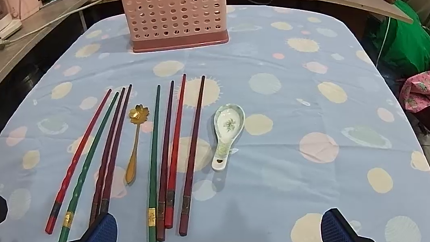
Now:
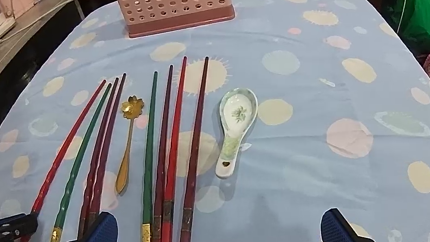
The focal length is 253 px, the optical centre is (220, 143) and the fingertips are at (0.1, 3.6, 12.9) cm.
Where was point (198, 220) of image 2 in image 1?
[195, 206]
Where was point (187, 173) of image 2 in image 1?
[186, 170]
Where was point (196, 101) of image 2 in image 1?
[194, 113]
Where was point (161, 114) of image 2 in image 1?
[164, 122]
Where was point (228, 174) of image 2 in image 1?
[221, 168]
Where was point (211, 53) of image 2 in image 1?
[206, 73]
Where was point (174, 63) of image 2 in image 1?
[174, 79]
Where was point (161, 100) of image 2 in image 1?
[164, 110]
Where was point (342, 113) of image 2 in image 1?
[314, 127]
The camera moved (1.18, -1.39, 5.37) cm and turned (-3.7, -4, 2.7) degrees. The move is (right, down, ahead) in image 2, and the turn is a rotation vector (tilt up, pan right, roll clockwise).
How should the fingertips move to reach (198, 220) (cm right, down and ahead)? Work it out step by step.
Match in image 1: (195, 206)
Lens distortion: small
With the camera's turn undone = (195, 206) rotated by (3.7, 4, -2.7) degrees = (216, 189)
Parallax in y = 189 − 220 = -31 px
Pixels from centre = 189 − 143 = 46 px
Depth = (focal length × move down − pixels from centre × move ahead) / parallax = (253 × (-1.39) − 46 × 5.37) / (-31) = (-351.67 − 247.02) / (-31) = -598.69 / (-31) = 19.3 cm
Right of the camera ≈ -1.7 cm
Down from the camera ≈ 6.1 cm
Offset = (right, down, depth) − fingertips = (-1.7, 6.1, 19.3) − (0.1, 3.6, 12.9) = (-1.8, 2.5, 6.4) cm
Is that point where the fingertips would close? no
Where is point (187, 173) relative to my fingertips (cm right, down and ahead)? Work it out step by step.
Match in image 1: (186, 170)
Lens distortion: small
With the camera's turn undone = (186, 170) rotated by (3.7, 4, -2.7) degrees = (205, 155)
Parallax in x = 205 − 187 = 18 px
Pixels from centre = 205 − 220 = -15 px
Depth = (focal length × move right − pixels from centre × move ahead) / parallax = (253 × 1.18 − (-15) × 5.37) / 18 = (298.54 − (-80.55)) / 18 = 379.09 / 18 = 21.1 cm
Right of the camera = (x − centre x) × depth / focal length = (187 − 220) × 21.1 / 253 = -2.8 cm
Down from the camera = (y − centre y) × depth / focal length = (173 − 143) × 21.1 / 253 = 2.5 cm
Offset = (right, down, depth) − fingertips = (-2.8, 2.5, 21.1) − (0.1, 3.6, 12.9) = (-2.9, -1.1, 8.2) cm
Is that point where the fingertips would close? no
